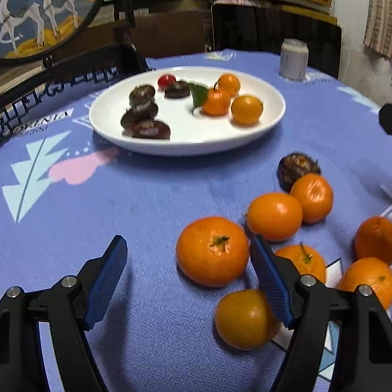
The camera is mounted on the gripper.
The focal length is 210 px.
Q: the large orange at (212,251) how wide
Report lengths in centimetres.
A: 4.3 centimetres
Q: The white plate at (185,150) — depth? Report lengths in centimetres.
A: 18.5 centimetres
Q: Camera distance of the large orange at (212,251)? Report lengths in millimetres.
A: 110 millimetres
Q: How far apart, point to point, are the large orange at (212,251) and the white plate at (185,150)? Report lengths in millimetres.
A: 100 millimetres
